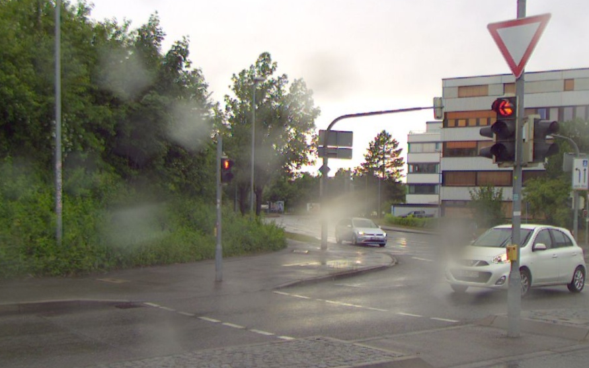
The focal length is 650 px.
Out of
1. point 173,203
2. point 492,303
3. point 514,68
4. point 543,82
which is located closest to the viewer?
point 514,68

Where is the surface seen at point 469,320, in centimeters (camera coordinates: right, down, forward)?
(256, 193, 957)

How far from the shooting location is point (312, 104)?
156 ft

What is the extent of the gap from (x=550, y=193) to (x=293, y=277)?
50258 mm

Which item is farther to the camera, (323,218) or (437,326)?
(323,218)

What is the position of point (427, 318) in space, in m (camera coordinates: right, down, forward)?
(1.96, 1.93, 9.64)

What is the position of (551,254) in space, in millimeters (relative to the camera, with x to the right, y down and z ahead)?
(5724, 1515, 14680)

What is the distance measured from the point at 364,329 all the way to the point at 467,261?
21.7 ft

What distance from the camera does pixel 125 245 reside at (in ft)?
55.9

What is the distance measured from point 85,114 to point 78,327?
24.4ft

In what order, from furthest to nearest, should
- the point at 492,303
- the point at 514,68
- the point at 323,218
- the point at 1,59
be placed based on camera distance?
the point at 323,218, the point at 1,59, the point at 492,303, the point at 514,68

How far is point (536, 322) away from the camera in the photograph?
9.07 metres

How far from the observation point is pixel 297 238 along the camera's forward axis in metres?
31.7

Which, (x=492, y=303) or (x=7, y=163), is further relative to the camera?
(x=7, y=163)

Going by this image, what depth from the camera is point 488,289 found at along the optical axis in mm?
14197

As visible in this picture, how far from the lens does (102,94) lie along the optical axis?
855 inches

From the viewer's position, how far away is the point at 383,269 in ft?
61.4

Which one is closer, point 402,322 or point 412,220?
point 402,322

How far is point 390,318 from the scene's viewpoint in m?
9.61

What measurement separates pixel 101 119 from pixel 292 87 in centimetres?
2900

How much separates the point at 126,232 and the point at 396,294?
8000 mm

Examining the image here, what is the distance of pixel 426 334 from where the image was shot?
328 inches

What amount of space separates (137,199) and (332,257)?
7791 millimetres
